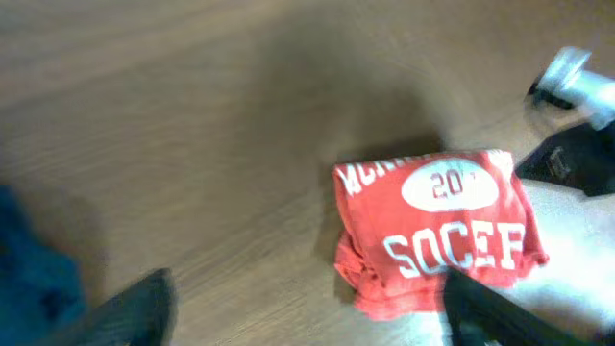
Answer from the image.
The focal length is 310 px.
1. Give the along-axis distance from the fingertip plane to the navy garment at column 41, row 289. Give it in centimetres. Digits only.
13.8
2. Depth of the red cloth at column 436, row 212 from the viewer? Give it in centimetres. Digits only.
36.0
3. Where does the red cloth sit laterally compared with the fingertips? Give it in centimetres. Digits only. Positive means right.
+14.8
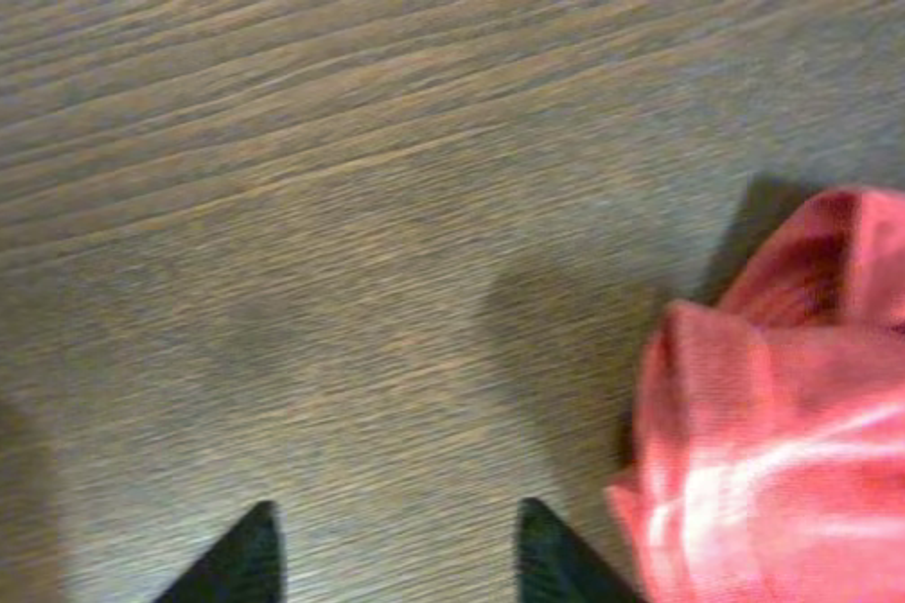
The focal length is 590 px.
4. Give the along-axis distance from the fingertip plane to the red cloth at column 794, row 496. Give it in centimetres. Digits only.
2.1
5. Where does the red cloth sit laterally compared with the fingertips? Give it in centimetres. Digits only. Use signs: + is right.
+8.1
